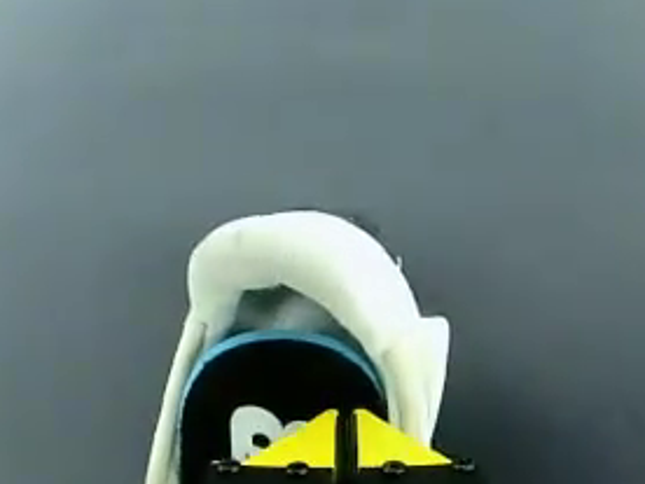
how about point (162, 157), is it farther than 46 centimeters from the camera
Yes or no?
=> No
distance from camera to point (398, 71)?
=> Somewhere near 25.0 centimeters.
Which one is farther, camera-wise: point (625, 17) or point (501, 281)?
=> Point (625, 17) is further.
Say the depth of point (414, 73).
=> 24.9 centimeters.
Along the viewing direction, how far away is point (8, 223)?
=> Point (8, 223) sits about 25.3 centimeters away.
